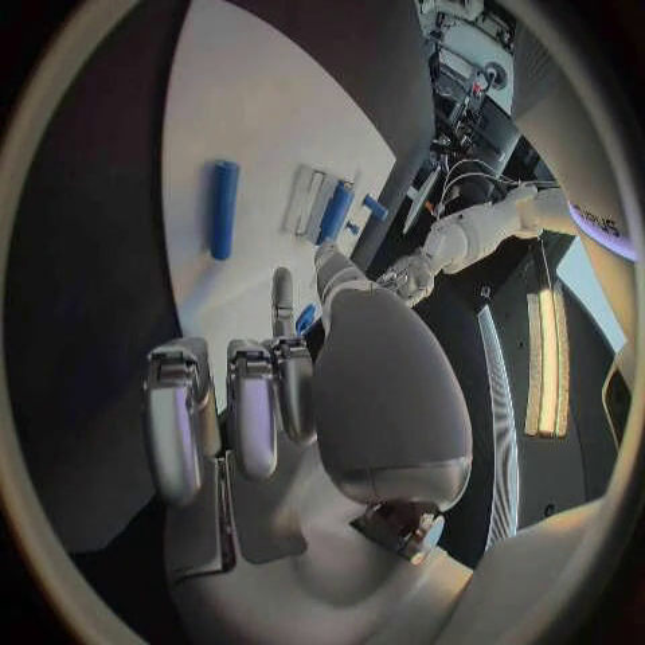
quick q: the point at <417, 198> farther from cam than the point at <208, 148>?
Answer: yes
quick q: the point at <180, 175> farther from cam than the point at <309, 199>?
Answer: no
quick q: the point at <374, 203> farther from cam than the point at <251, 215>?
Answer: yes
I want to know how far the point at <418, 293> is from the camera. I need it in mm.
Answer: The camera is 375 mm from the point at <418, 293>.
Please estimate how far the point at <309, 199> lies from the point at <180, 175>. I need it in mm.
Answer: Straight line: 117 mm.
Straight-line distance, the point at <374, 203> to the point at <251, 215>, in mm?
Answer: I'd say 221 mm.
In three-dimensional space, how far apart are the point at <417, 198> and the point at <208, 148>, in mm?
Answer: I get 1760 mm.
